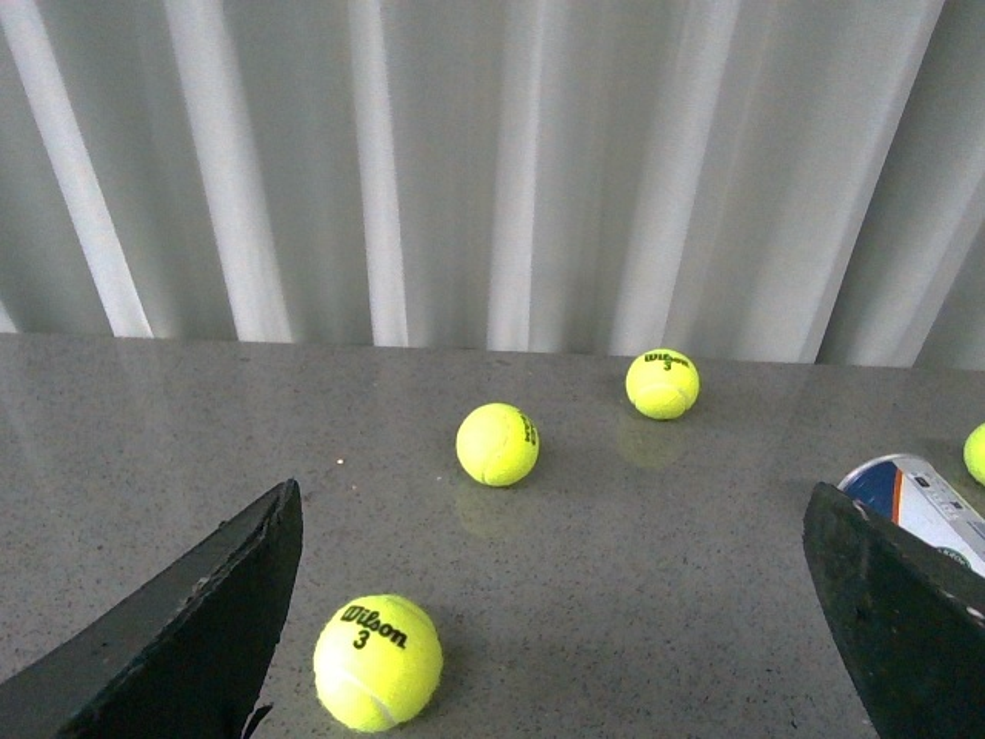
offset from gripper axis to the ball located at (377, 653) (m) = 0.07 to the left / 0.20 down
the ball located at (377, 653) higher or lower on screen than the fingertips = lower
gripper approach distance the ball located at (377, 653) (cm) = 12
